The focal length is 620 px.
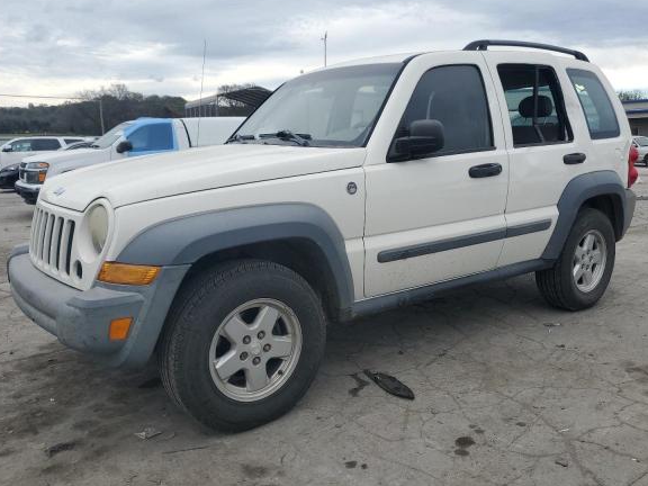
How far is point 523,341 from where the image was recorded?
4318 millimetres

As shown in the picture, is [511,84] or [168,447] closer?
[168,447]

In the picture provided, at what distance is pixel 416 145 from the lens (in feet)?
11.1

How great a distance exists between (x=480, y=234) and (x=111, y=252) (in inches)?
90.1

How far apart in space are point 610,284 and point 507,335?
6.49 ft

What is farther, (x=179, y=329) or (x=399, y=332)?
(x=399, y=332)

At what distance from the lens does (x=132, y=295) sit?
8.81 feet

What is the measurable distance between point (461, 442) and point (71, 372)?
8.07 ft

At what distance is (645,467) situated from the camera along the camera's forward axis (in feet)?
8.87

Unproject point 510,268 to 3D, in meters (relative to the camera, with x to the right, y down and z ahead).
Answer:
(1.30, 0.18, 4.31)

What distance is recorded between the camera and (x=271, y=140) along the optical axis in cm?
392

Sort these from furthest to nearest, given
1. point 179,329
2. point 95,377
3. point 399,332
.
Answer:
point 399,332 > point 95,377 > point 179,329

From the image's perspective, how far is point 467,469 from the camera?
2.72 m

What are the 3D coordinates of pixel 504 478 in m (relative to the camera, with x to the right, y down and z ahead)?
(0.78, 1.02, 2.65)

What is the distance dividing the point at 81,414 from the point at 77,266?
93 centimetres

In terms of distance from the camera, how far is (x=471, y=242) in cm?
390

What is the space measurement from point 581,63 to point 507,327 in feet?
7.06

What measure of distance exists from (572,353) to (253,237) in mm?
2400

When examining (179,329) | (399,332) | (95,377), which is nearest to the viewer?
(179,329)

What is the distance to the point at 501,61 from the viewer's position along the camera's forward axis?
166 inches

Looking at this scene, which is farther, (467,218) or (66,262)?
(467,218)

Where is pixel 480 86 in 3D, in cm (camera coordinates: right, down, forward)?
(103, -102, 405)

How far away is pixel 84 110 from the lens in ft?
110
